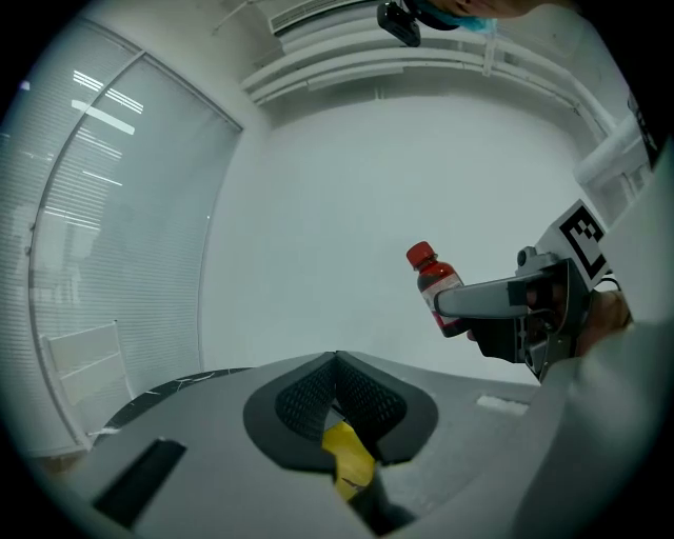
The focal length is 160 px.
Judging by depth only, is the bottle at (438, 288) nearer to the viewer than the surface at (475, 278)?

Yes.

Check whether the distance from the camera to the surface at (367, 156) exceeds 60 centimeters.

Yes.

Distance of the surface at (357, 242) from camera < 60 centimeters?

No.

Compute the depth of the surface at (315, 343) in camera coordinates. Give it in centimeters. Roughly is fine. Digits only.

88

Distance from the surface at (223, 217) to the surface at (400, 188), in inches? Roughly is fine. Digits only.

50

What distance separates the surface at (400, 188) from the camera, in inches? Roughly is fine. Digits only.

32

